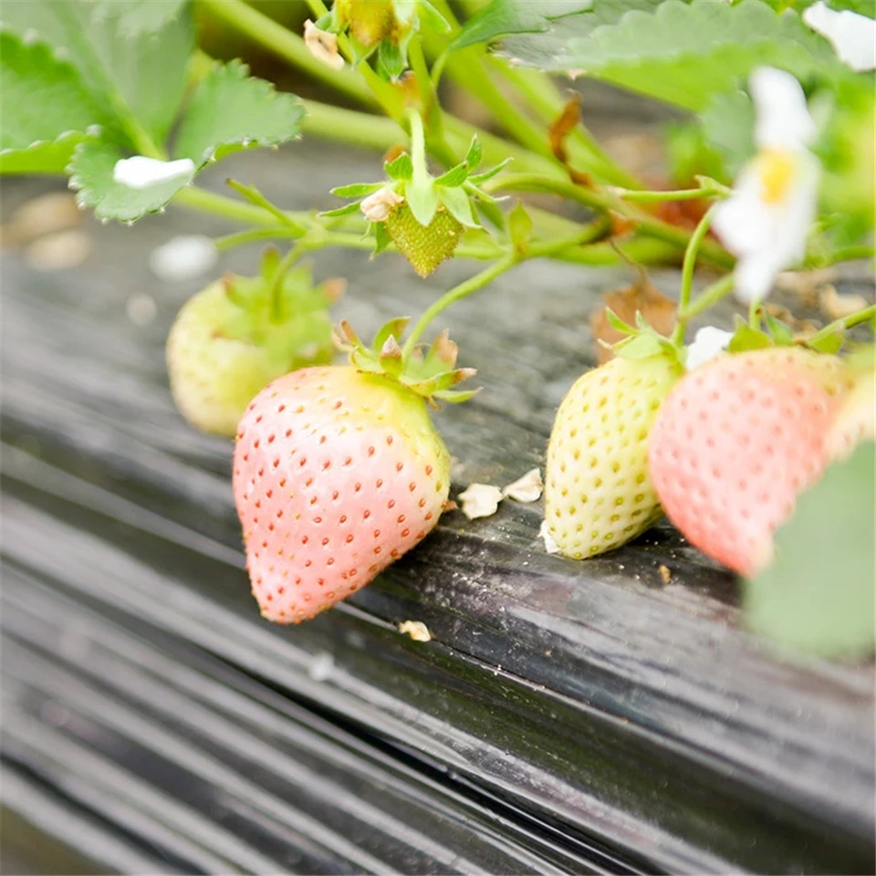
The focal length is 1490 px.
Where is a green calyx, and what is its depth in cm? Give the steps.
Location: (421, 203)
Edges: (320, 214), (505, 163)
Apparent span = sqrt((505 - 320)**2 + (214 - 163)**2) = 192 px
Actual span ~ 2.7 cm
Distance = focal length * actual span / apparent span = 1490 * 2.7 / 192 = 21.0 cm
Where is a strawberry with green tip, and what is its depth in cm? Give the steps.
Location: (340, 474)
Edges: (264, 616), (403, 323)
Apparent span = sqrt((403 - 264)**2 + (616 - 323)**2) = 324 px
Actual span ~ 4.8 cm
Distance = focal length * actual span / apparent span = 1490 * 4.8 / 324 = 22.1 cm
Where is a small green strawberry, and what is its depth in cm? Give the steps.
Location: (605, 456)
Edges: (574, 558), (636, 358)
Apparent span = sqrt((636 - 574)**2 + (558 - 358)**2) = 209 px
Actual span ~ 3.0 cm
Distance = focal length * actual span / apparent span = 1490 * 3.0 / 209 = 21.4 cm
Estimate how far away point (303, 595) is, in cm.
22.3
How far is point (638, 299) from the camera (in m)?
0.269
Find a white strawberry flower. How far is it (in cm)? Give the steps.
Location: (772, 187)
Edges: (756, 300), (788, 74)
Apparent span = sqrt((788 - 756)**2 + (300 - 74)**2) = 228 px
Actual span ~ 2.7 cm
Distance = focal length * actual span / apparent span = 1490 * 2.7 / 228 = 17.6 cm
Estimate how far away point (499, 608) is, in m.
0.220
